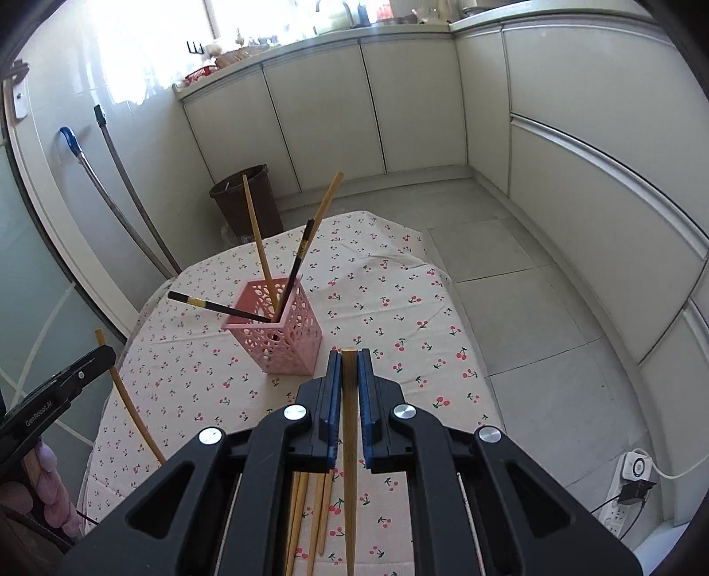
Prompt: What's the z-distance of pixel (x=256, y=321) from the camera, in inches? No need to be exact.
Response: About 12 inches.

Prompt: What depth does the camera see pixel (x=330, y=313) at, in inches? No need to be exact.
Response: About 15 inches.

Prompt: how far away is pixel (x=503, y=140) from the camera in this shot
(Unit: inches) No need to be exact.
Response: About 29 inches.

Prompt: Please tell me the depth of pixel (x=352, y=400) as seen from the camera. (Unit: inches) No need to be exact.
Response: About 5 inches.

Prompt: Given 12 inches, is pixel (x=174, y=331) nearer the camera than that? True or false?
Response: False.

